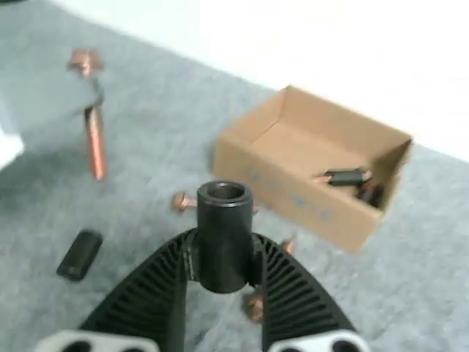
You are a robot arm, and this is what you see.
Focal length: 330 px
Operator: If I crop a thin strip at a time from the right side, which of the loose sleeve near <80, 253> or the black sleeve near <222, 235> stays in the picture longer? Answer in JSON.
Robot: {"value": "the loose sleeve"}
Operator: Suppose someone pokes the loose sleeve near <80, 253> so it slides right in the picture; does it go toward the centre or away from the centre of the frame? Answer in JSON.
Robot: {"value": "toward the centre"}
